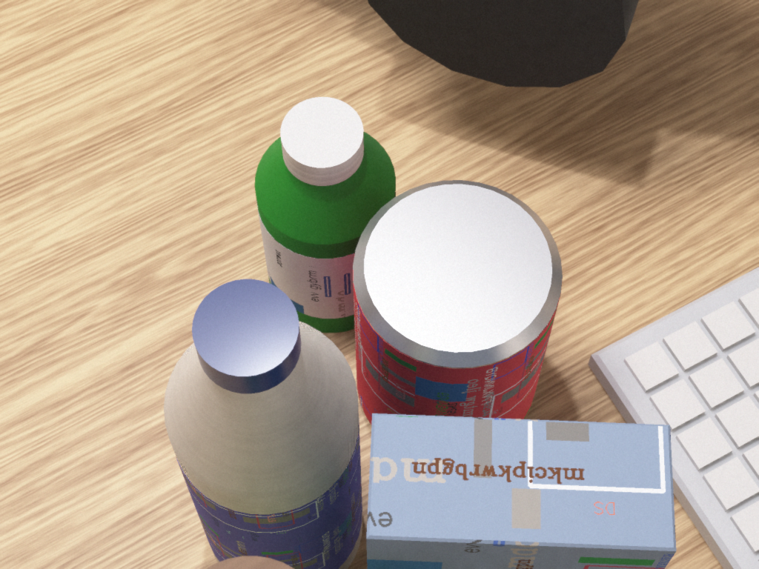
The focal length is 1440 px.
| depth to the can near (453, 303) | 49.9 centimetres |
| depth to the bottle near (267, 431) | 42.7 centimetres |
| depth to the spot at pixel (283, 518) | 46.7 centimetres |
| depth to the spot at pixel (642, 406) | 58.5 centimetres |
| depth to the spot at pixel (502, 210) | 51.5 centimetres |
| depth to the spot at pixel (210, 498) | 46.2 centimetres |
